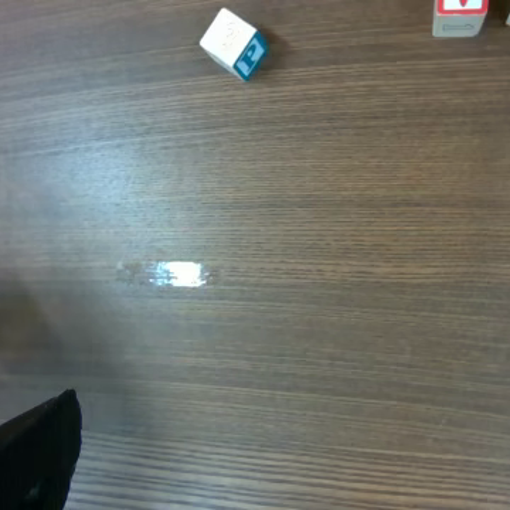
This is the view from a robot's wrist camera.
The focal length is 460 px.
does the gripper need to shift right to line up with the blue-marked cube at (235,44)
=> No
Looking at the wrist camera feed, what's the up/down separation between the blue-marked cube at (235,44) and the gripper's pointing line? Tell me briefly.
=> 7.1 centimeters up relative to the gripper axis.
Q: how far are the fingertips from the cream cube at (458,20)? Tell me briefly.
=> approx 28.6 centimeters
With 60 centimeters more along my pointing direction, would I still be short of the blue-marked cube at (235,44)?
=> No
